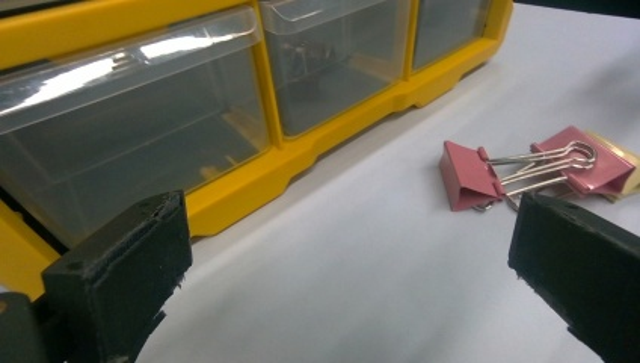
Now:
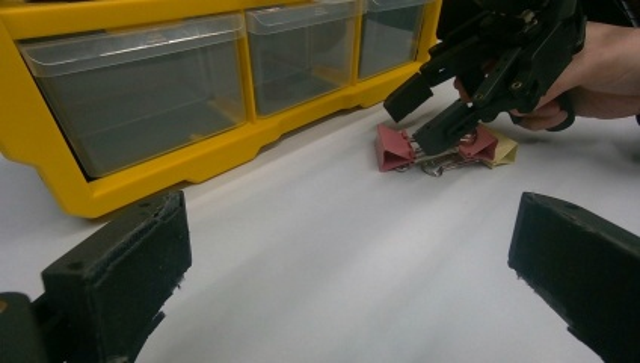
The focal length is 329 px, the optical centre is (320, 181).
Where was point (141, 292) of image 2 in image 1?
on the gripper
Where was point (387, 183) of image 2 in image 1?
[464, 231]
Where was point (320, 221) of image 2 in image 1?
[377, 300]
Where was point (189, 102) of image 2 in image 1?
[191, 137]
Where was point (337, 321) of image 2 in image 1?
out of view
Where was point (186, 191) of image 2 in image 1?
[198, 248]
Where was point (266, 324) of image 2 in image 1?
out of view
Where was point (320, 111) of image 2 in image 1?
[365, 120]
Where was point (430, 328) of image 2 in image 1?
out of view
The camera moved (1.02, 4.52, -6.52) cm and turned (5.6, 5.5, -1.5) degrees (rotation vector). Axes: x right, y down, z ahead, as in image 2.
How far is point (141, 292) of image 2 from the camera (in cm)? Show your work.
In image 1: it moves with the camera, so can't triangulate
Estimated depth ≈ 7.1 cm
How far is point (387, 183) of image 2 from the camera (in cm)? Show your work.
In image 1: (464, 231)
Lens distortion: small
Without the rotation = (464, 231) rotated by (-5.6, -5.5, 1.5) degrees = (428, 265)
Parallax in y = 265 - 183 = 82 px
Pixels from centre = 265 - 181 = 84 px
Depth = (focal length · move down - pixels from centre · move ahead) / parallax = (329 · 4.52 - 84 · (-6.52)) / 82 = (1487.08 - (-547.68)) / 82 = 2034.76 / 82 = 24.8 cm
